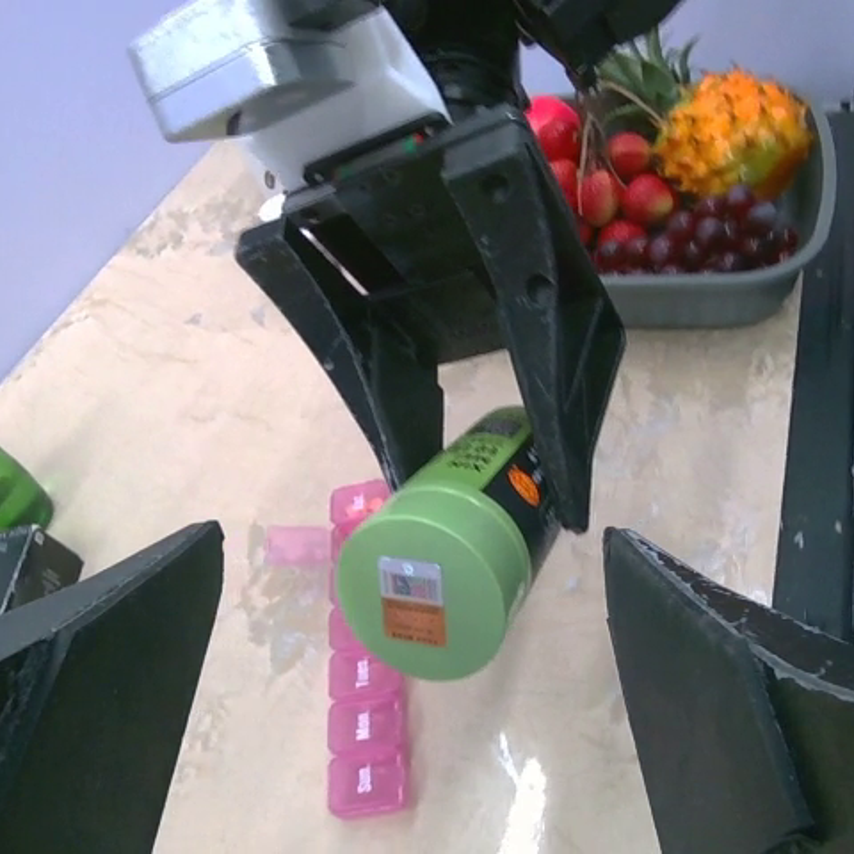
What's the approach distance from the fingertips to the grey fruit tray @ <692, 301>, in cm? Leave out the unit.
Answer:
29.9
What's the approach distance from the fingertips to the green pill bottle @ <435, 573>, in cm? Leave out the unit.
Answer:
0.9
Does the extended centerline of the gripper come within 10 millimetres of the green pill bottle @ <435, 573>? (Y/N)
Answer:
N
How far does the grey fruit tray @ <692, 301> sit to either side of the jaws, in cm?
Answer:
right by 17.7
